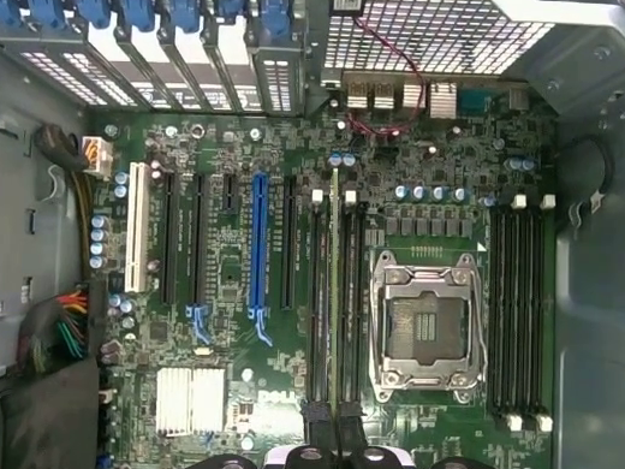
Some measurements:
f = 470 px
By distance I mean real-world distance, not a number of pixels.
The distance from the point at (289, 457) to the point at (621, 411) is 0.24 meters.
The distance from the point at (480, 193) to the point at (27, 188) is 0.28 meters.
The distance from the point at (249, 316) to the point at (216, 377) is 0.05 meters.
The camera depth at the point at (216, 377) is 0.32 meters.
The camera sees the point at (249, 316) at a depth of 0.32 meters.
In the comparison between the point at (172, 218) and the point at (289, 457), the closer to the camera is the point at (289, 457).
